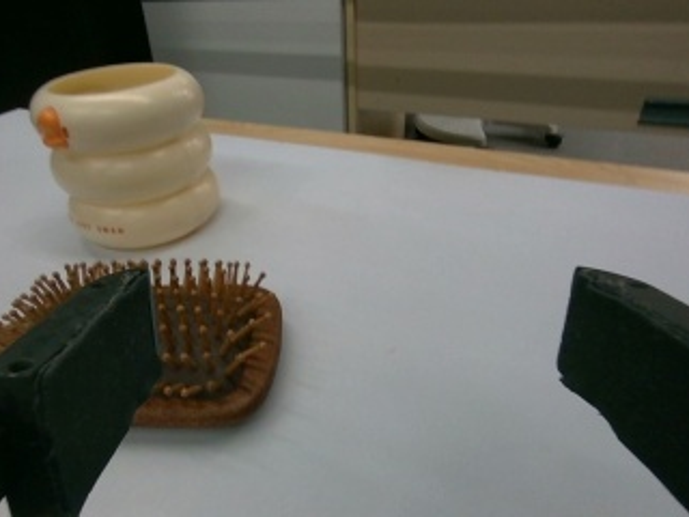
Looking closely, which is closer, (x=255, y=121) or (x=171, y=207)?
(x=171, y=207)

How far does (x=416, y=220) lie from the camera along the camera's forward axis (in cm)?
31.8

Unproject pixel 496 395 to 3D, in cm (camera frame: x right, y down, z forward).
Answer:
(6.3, 5.7, 19.8)

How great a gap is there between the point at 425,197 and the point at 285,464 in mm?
228

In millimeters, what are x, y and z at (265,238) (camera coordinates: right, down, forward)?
(-52, -13, 306)

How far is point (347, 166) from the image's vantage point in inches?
15.66

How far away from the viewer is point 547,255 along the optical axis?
280 mm

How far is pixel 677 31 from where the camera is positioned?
1.11 metres

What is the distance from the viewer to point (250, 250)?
0.29m

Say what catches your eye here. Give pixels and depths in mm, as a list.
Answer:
- pot (130, 154): 263 mm

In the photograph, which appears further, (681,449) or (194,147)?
(194,147)

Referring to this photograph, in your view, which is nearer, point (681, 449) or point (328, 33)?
point (681, 449)

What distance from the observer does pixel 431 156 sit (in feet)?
1.52

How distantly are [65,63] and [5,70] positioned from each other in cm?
16.8

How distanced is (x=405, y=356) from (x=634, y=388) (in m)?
0.14

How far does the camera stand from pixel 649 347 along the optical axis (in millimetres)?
78

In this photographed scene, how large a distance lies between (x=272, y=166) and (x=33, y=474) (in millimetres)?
361

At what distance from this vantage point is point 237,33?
1.49 metres
